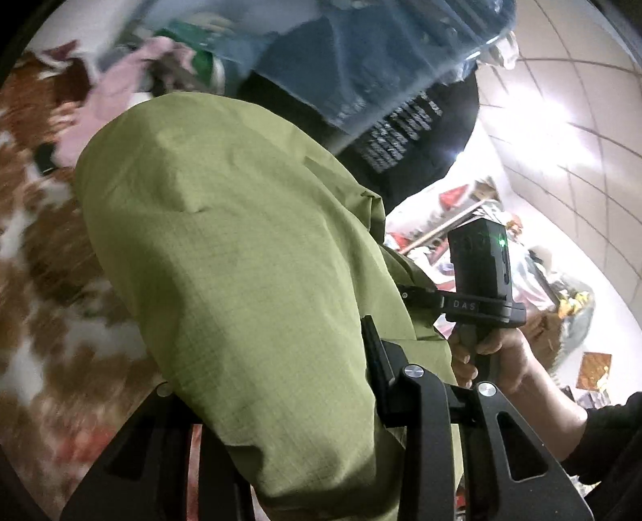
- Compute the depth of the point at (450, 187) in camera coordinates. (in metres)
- 3.23 metres.
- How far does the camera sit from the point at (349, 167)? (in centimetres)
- 71 centimetres.
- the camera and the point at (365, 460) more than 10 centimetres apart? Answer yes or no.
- No.
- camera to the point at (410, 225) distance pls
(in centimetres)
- 346 centimetres.
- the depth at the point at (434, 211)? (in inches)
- 132 inches.
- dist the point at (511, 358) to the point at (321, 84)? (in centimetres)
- 69 centimetres.
